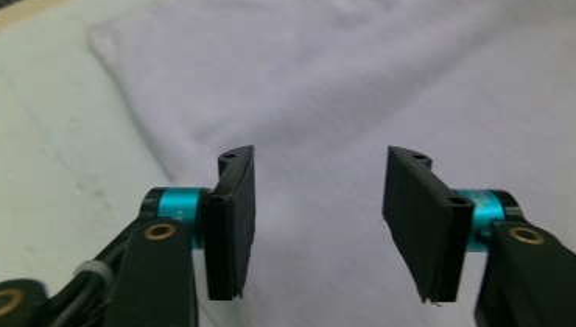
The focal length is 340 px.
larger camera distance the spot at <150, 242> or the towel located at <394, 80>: The towel located at <394, 80>.
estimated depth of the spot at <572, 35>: 233 millimeters.
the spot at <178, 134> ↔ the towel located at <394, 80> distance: 144 millimeters.
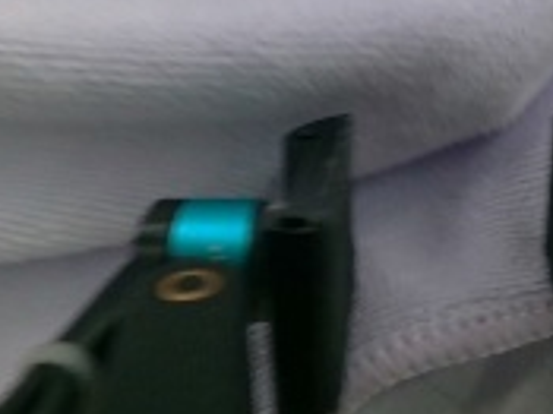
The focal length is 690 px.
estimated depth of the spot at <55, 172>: 101 millimeters.
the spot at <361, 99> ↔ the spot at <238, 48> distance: 19 millimeters.
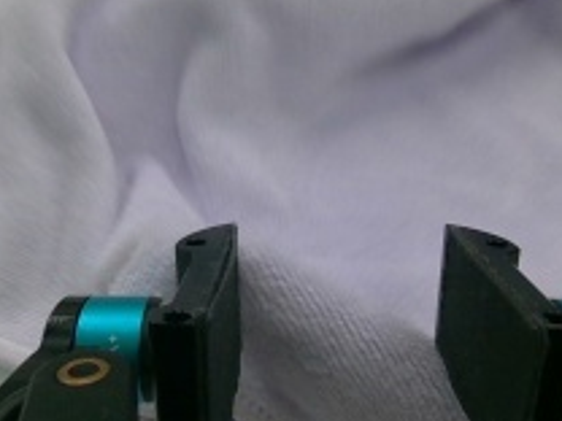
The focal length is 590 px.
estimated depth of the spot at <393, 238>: 175 millimeters.
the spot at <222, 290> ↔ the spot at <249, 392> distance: 50 millimeters.
